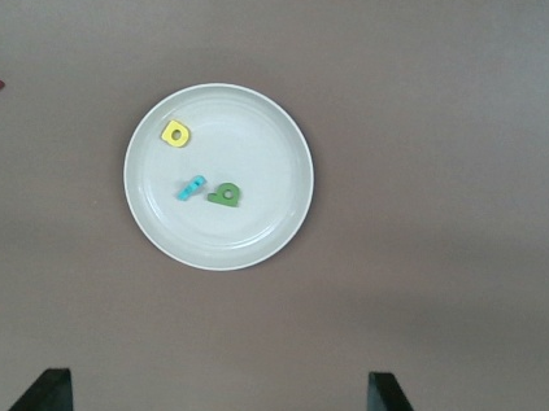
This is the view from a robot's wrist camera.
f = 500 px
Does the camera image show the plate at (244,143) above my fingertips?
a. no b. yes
b
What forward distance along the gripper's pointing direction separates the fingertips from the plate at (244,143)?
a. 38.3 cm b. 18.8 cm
a
